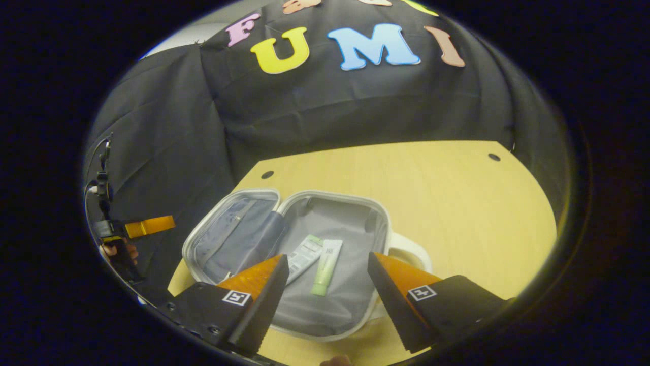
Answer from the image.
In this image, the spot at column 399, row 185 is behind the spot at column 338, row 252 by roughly 10.3cm.
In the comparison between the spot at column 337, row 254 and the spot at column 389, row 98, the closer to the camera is the spot at column 337, row 254.
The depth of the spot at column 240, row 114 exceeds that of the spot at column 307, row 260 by 42.2cm.
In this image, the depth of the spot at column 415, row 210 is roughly 30.0cm.
